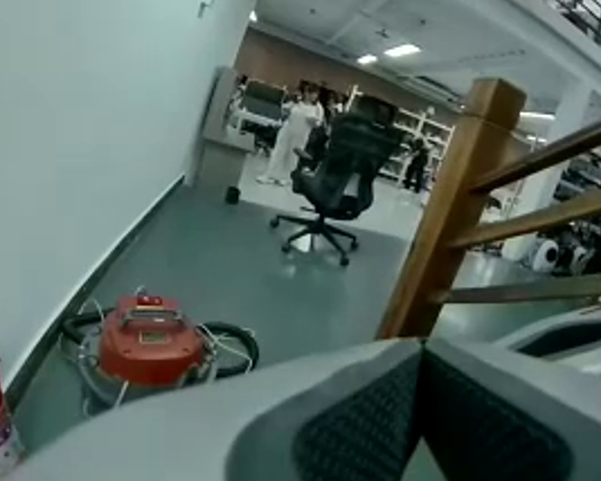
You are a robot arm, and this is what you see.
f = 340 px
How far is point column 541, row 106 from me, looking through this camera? 3.72 m
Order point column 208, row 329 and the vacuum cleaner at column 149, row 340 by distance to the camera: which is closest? the vacuum cleaner at column 149, row 340
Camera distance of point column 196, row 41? 1.84 m
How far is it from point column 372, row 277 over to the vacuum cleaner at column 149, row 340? 1.77 m
